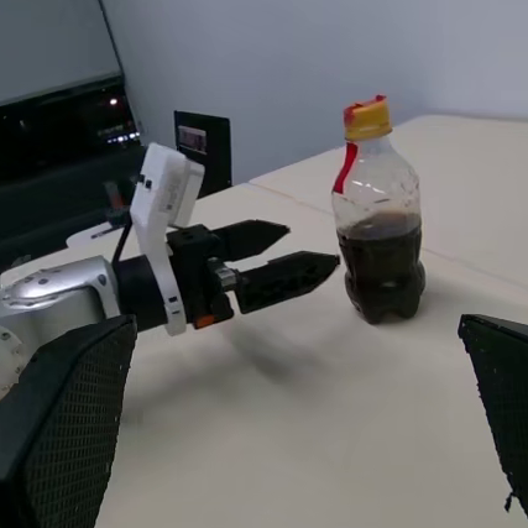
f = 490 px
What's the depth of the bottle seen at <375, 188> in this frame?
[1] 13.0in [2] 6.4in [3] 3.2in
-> 1
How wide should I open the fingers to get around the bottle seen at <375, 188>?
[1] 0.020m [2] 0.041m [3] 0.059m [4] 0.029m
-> 3
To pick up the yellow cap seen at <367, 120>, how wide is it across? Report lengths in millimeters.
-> 29mm
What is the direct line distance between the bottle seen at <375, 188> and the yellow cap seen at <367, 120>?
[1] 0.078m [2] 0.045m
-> 2
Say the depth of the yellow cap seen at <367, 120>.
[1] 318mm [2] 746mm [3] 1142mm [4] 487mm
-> 1
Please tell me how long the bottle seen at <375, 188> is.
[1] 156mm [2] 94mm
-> 1
